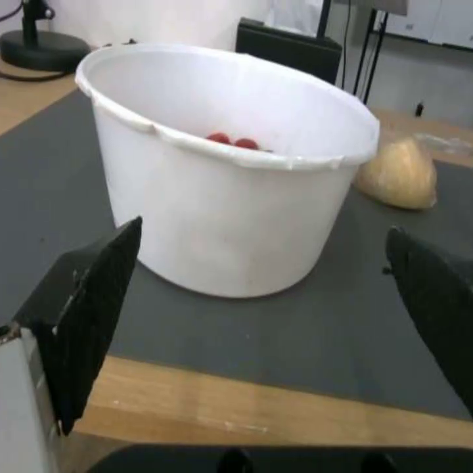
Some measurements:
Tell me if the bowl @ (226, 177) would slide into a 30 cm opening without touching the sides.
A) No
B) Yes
B
